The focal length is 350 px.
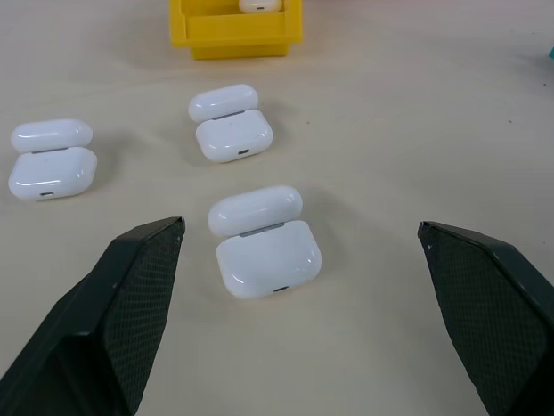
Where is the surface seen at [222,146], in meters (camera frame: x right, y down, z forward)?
(-0.038, -0.042, 0.238)

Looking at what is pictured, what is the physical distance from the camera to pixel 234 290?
0.572 feet

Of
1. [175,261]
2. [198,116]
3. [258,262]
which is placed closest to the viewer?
[175,261]

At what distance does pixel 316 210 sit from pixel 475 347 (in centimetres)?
15.1

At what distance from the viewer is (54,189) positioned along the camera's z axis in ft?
0.713

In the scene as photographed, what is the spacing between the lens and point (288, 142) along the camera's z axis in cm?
26.4

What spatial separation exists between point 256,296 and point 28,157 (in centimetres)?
18.2

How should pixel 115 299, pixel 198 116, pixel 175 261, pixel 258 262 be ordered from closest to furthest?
pixel 115 299 → pixel 175 261 → pixel 258 262 → pixel 198 116

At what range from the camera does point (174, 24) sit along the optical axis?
31.2 cm

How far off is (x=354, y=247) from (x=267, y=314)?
6.2 cm

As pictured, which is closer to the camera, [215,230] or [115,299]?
[115,299]

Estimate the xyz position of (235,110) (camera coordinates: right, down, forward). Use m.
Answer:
(-0.031, -0.071, 0.255)

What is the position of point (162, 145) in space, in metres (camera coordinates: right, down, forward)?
(-0.088, -0.048, 0.266)

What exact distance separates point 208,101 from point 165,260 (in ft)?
0.611

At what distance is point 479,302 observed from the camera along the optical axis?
7.3 centimetres

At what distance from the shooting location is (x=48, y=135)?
228mm

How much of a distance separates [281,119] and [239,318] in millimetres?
168

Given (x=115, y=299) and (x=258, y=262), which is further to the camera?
(x=258, y=262)

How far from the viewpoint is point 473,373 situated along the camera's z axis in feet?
0.243

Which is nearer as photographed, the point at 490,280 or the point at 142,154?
the point at 490,280

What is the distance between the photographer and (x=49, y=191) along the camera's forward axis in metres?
0.217

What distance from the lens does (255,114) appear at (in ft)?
0.843
